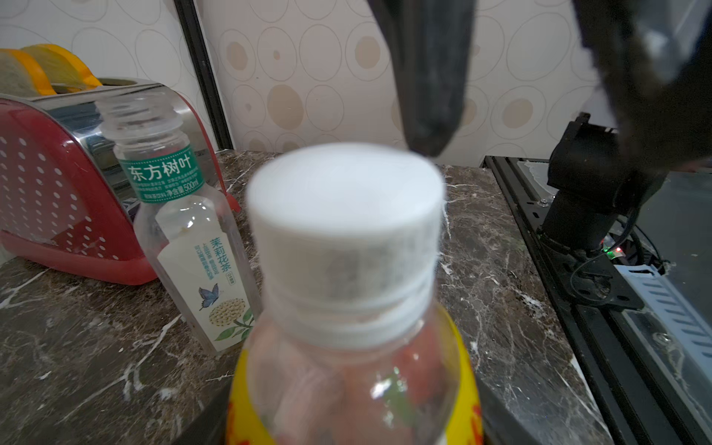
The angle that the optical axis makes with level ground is 35 deg.
